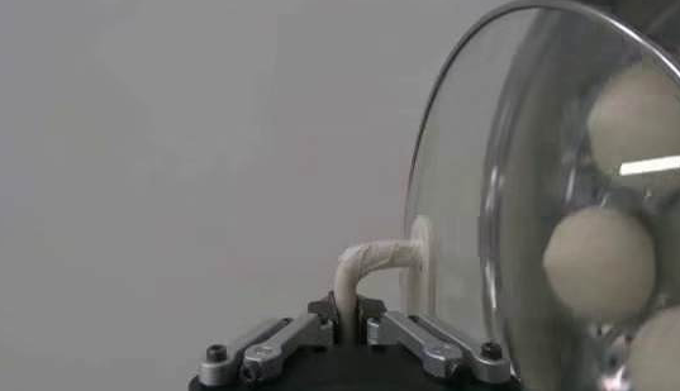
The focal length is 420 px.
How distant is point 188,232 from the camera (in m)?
0.531

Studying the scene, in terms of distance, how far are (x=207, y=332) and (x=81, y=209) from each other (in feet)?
0.738

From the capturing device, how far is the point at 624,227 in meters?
0.270

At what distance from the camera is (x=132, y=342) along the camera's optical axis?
51.5 centimetres

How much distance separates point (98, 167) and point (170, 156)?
0.302 ft

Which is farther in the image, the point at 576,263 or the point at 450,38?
the point at 450,38

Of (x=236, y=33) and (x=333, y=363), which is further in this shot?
(x=236, y=33)

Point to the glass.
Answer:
(464, 213)

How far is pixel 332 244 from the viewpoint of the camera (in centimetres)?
55.2

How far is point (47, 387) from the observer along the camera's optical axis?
1.638 ft

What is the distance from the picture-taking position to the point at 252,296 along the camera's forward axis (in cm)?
53.9

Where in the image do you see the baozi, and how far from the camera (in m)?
(597,263), 0.270 m

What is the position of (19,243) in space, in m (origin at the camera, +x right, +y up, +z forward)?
(-0.408, -0.061, 0.504)

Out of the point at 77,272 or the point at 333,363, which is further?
the point at 77,272

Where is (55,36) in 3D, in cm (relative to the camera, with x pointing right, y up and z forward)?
(-36.6, 20.5, 51.8)

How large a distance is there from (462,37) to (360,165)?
0.715 feet

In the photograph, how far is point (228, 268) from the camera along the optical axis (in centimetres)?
53.7

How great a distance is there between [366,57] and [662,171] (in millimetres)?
398

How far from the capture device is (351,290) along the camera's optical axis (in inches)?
8.26
